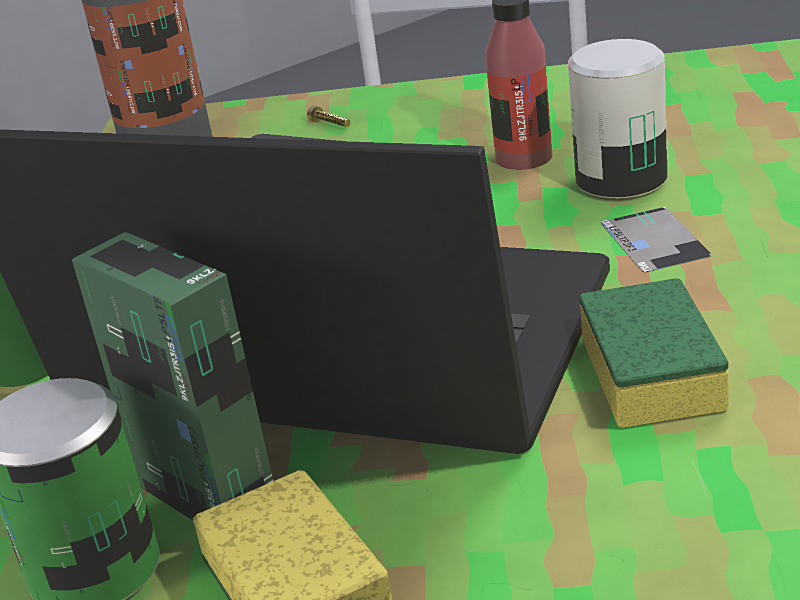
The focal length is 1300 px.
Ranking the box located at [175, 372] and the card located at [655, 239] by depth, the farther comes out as the card.
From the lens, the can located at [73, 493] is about 660 mm away.
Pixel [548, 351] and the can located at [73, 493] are 326 mm apart.
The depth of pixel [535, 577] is 683 mm.
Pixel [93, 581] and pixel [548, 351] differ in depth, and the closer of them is pixel [93, 581].
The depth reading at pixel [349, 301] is 735 mm.
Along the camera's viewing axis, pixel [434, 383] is 756 mm out.
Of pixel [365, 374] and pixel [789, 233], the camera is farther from pixel [789, 233].
